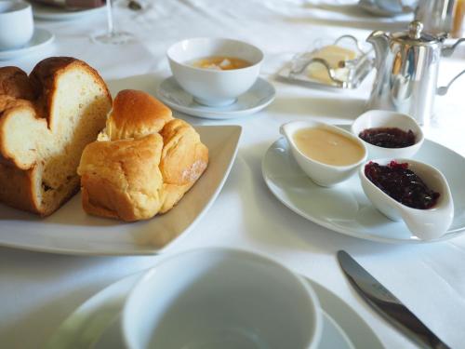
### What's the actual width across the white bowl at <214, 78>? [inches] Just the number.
4.2

